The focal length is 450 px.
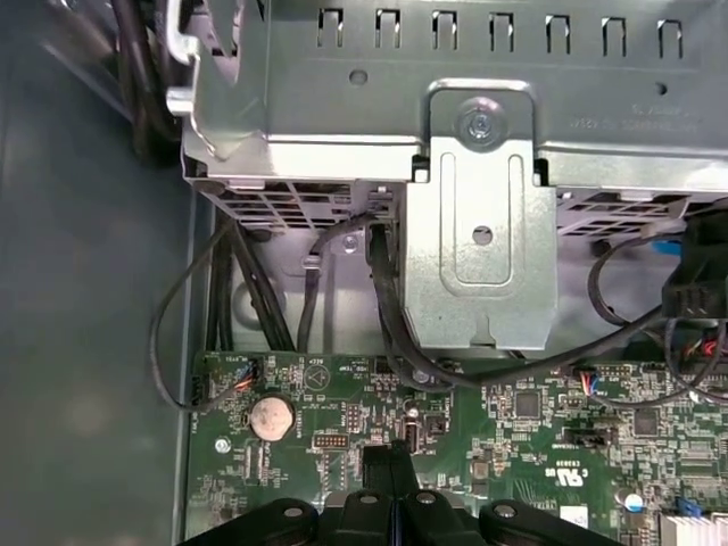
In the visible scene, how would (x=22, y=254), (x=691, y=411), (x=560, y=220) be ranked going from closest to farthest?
1. (x=22, y=254)
2. (x=560, y=220)
3. (x=691, y=411)

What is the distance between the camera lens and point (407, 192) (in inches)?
5.72

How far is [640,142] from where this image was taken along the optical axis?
146 mm

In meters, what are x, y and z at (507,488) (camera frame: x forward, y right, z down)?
(0.214, 0.070, 0.101)

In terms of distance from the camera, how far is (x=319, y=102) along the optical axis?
147 mm

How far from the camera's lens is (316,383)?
0.718 ft

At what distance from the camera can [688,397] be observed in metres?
0.22

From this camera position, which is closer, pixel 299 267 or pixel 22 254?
pixel 22 254

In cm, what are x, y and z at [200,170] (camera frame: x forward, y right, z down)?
(15.1, -5.4, -3.6)

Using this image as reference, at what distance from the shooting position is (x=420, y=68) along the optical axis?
0.15 meters

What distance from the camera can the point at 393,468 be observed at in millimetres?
133

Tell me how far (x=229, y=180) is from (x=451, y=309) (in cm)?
8.4

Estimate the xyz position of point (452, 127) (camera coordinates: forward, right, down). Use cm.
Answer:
(14.6, 2.9, -4.9)

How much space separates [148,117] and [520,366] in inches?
7.26

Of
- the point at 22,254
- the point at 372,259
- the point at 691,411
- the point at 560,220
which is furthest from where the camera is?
the point at 691,411

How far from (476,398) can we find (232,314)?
13.1 centimetres

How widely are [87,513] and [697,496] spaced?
26.0 cm

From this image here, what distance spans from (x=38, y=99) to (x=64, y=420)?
89 mm

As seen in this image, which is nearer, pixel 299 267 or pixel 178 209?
pixel 178 209

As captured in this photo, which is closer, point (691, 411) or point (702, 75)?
point (702, 75)

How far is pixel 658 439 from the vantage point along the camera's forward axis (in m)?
0.22

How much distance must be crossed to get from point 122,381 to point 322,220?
10.5cm

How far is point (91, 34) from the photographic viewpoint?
134mm
